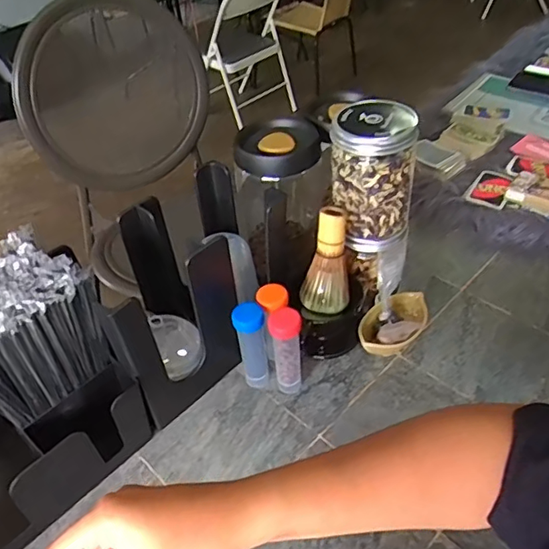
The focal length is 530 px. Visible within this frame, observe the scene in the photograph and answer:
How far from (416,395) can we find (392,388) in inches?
1.13

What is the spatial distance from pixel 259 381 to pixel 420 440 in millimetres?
310

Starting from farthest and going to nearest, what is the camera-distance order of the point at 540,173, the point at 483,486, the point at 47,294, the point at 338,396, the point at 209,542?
1. the point at 540,173
2. the point at 338,396
3. the point at 47,294
4. the point at 483,486
5. the point at 209,542

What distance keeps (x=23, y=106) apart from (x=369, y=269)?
0.830 meters

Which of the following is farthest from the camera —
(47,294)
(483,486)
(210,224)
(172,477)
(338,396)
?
(210,224)

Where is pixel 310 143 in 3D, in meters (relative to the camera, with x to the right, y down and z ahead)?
(0.041, -0.150, 0.607)

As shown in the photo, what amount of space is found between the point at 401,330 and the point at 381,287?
0.059m

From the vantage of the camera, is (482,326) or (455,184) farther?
(455,184)

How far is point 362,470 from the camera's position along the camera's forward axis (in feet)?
1.071

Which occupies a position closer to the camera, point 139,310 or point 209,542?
point 209,542

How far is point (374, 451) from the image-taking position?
333 mm

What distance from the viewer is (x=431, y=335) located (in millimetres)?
670

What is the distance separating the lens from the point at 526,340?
660 mm

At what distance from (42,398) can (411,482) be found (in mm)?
350

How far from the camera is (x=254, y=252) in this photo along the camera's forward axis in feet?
2.278

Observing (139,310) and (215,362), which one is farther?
(215,362)

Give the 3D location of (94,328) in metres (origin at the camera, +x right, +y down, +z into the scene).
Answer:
(-0.173, 0.052, 0.507)

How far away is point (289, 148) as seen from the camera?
0.610 metres

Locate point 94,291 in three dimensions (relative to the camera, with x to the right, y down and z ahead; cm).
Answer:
(-16.7, 1.6, 48.9)

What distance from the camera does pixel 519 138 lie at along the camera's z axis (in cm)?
95.2

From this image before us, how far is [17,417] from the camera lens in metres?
0.485

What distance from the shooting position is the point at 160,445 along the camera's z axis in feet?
1.906

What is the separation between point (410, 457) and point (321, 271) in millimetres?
301
